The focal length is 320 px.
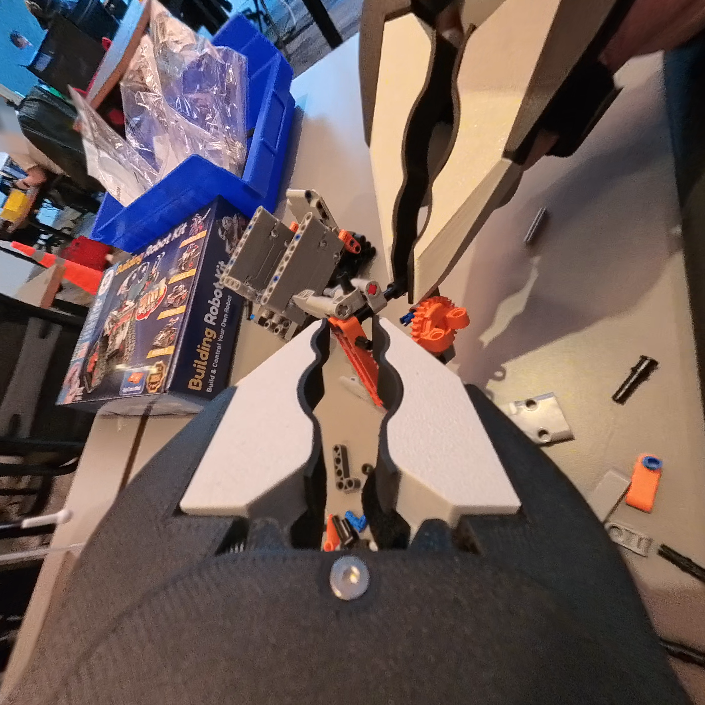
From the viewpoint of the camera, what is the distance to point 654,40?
12.2cm

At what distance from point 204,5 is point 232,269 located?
3171mm

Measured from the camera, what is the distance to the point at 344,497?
221 mm

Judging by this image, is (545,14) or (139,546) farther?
(545,14)

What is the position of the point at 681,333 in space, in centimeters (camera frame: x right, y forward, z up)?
(15.2, 14.9, 0.9)

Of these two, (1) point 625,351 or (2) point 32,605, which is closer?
(1) point 625,351

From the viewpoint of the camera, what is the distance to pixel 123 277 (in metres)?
0.454

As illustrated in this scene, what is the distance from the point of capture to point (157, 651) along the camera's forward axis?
0.042 meters

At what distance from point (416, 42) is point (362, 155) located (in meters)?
0.228

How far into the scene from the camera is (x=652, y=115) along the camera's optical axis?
7.26 inches

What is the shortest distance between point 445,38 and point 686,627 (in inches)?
9.25

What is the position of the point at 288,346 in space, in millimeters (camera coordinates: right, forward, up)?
(-22, 111, 2)

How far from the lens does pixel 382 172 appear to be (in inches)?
5.39

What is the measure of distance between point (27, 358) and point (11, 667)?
0.943 metres

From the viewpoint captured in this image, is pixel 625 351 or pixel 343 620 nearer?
pixel 343 620

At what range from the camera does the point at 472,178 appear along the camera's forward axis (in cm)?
11.1

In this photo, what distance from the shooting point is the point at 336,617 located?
0.045 m

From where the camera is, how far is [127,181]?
412mm

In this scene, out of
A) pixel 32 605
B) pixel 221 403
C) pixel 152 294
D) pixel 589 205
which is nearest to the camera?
pixel 221 403

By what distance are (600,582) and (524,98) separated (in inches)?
4.79

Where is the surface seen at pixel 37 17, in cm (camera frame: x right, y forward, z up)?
(-263.8, 270.3, 280.0)

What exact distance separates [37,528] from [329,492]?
2.015 meters

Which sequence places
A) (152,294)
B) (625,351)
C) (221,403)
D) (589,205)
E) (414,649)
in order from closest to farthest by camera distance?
(414,649) → (221,403) → (625,351) → (589,205) → (152,294)
